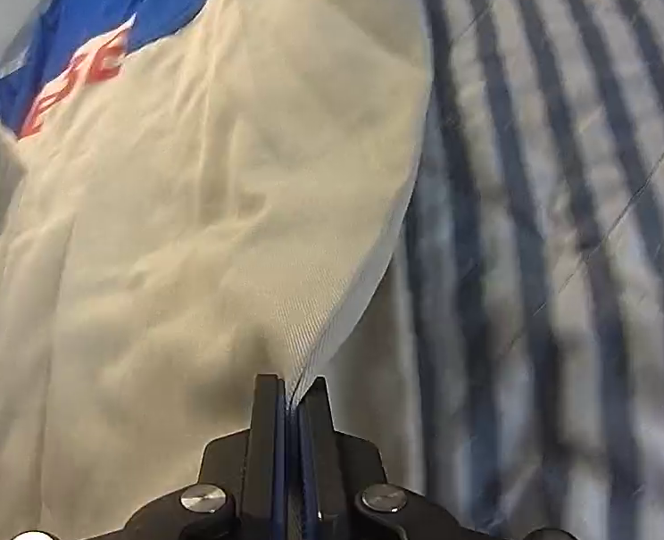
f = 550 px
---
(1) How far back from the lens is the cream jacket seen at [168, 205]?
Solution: 27.0 centimetres.
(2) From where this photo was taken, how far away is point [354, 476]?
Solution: 9.1 centimetres.
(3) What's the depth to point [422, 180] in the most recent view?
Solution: 21.7 centimetres.
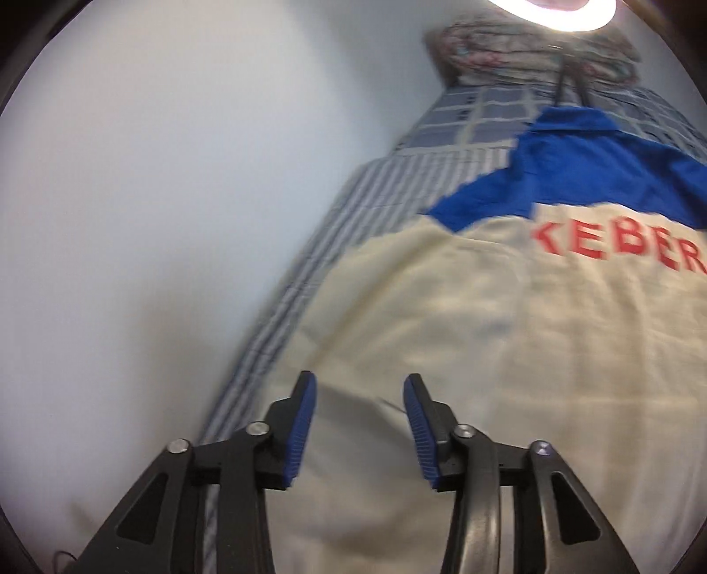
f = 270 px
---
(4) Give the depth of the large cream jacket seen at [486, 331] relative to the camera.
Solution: 17.2 centimetres.
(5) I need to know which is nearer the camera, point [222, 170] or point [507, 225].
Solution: Point [507, 225].
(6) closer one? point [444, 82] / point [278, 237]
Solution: Point [278, 237].
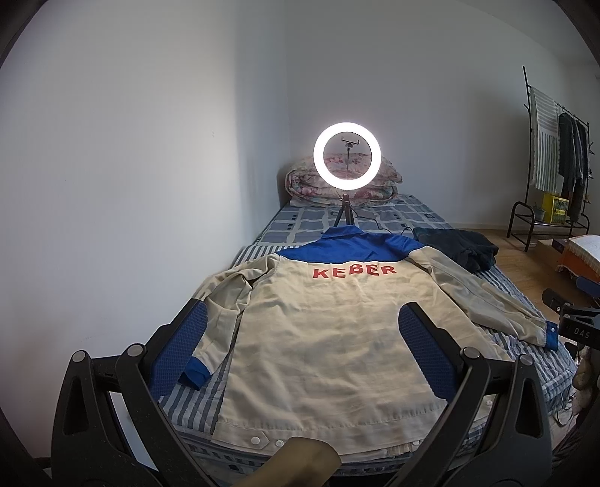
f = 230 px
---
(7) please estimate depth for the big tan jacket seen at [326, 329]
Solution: 48.8 centimetres.
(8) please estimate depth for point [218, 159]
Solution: 69.3 centimetres.
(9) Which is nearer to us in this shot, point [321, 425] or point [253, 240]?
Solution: Point [321, 425].
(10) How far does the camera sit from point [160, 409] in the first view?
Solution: 20.2 centimetres.
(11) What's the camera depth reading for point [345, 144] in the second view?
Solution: 45.6 centimetres.
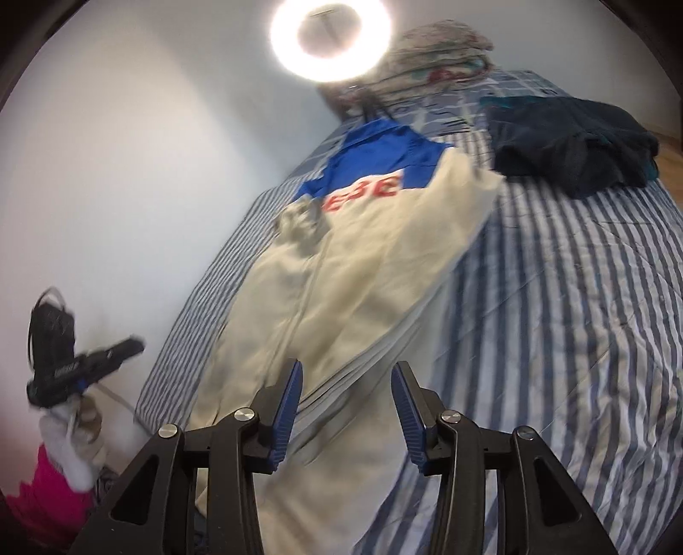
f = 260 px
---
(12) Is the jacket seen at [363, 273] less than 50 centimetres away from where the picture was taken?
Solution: Yes.
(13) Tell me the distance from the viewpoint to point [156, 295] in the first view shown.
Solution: 23.7 centimetres.
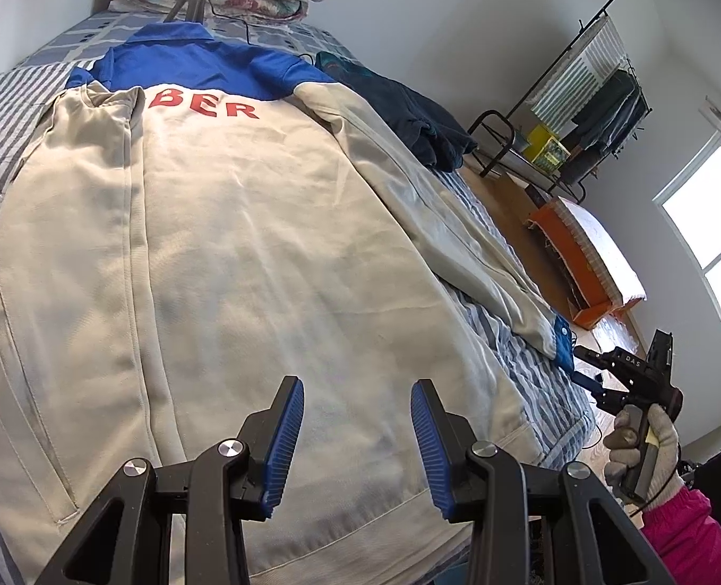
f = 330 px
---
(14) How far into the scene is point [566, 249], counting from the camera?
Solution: 169.3 centimetres.
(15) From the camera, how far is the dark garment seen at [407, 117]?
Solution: 52.5 centimetres.
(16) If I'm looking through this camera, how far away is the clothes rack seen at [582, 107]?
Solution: 178.9 centimetres.
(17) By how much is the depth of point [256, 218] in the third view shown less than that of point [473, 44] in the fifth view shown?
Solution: 45.0 centimetres.
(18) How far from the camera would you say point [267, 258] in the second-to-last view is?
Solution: 39.9 centimetres.
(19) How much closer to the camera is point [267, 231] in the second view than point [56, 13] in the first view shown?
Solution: 16.7 centimetres.
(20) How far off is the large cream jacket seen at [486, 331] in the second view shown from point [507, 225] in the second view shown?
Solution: 10.7 centimetres.
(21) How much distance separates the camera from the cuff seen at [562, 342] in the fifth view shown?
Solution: 44.8 centimetres.
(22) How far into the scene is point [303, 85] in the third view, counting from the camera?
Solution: 161.6 centimetres.
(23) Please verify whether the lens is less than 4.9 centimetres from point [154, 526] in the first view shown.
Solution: No.
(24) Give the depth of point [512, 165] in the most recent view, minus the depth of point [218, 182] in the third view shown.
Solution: 150.6 centimetres.
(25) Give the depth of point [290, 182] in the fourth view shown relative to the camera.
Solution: 65.7 centimetres.
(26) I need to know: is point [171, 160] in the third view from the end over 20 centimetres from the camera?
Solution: Yes.
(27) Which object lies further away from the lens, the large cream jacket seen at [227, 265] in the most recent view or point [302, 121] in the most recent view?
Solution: Point [302, 121] in the most recent view.
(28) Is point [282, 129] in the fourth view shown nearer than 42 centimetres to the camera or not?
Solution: No.
